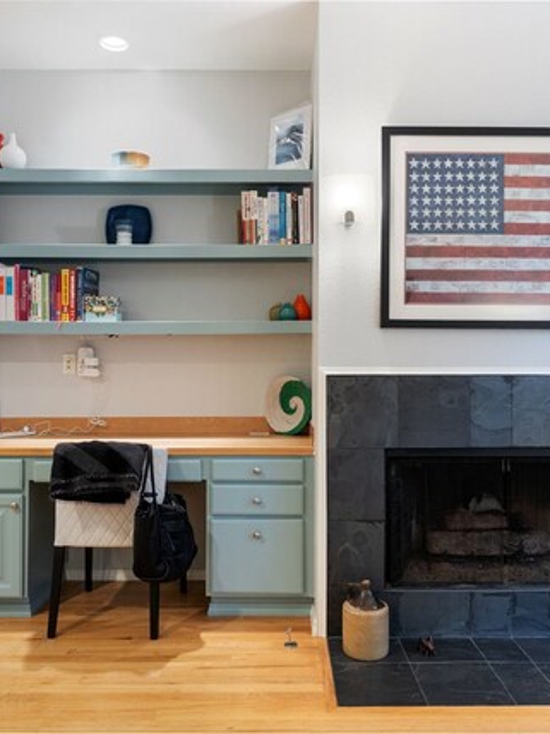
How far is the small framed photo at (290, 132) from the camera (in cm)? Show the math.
Endpoints: (291, 108), (289, 169)
True size ≈ 30.7 cm
Apparent size = sqrt((291 - 289)^2 + (169 - 108)^2) = 61 px
Focal length ≈ 630 px
Depth = focal length * true size / apparent size = 630 * 30.7 / 61 = 317.1 cm
